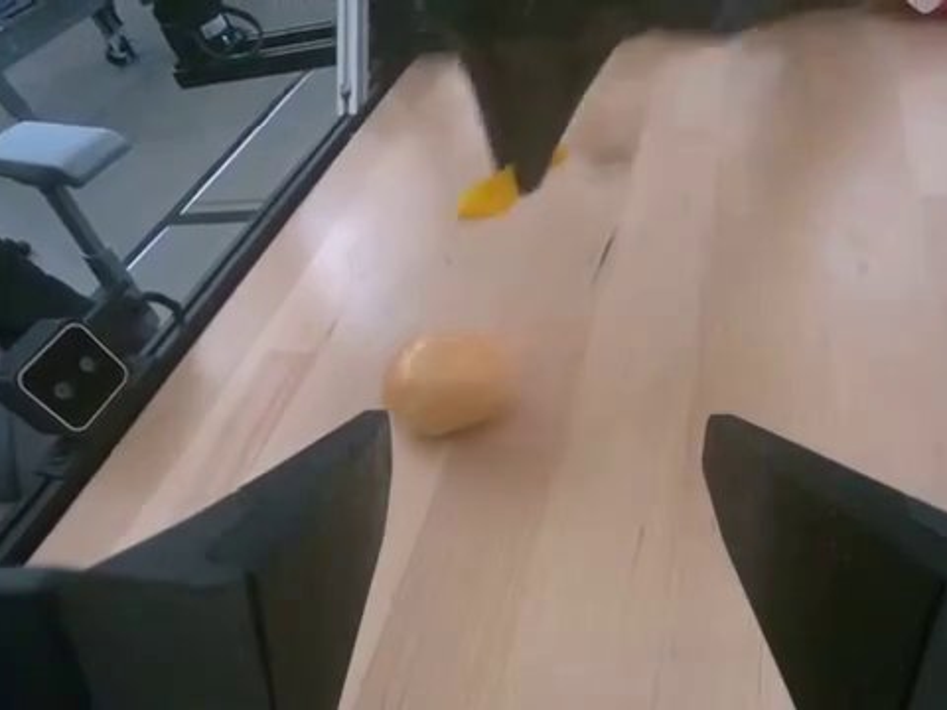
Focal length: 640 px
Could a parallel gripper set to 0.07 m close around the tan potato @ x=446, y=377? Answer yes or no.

yes

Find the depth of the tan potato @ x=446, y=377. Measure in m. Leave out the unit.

0.265

